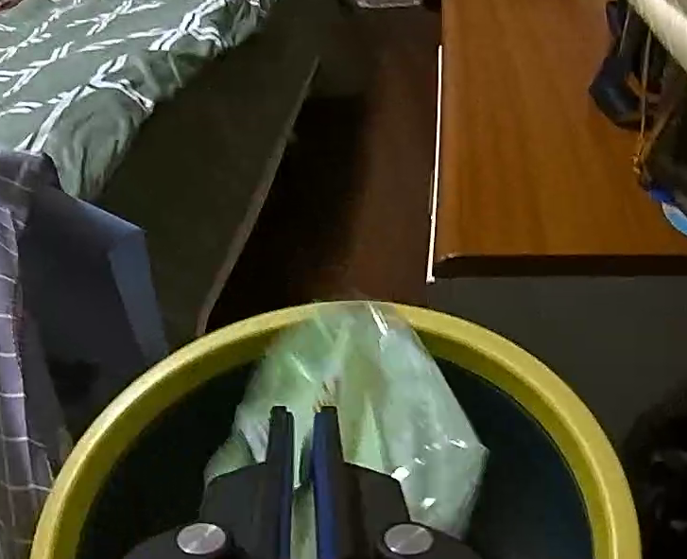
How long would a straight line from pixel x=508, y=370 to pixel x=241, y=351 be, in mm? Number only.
122
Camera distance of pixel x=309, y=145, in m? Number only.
1.842
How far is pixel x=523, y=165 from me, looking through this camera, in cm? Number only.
54.1
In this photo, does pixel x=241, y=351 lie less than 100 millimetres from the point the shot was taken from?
no
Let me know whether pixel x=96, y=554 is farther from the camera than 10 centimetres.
yes
